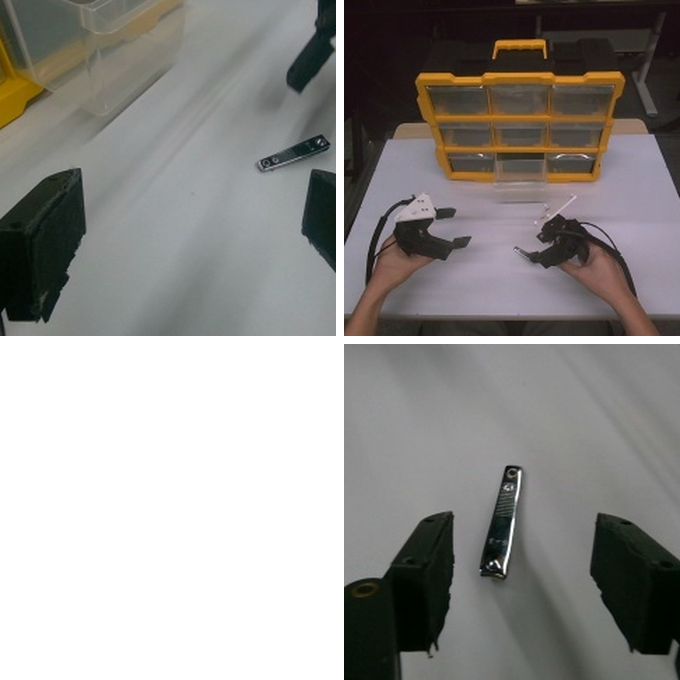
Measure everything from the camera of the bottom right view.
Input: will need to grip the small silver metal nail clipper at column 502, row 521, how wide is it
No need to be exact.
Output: 1 centimetre
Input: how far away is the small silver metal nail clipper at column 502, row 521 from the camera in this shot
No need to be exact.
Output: 14 centimetres
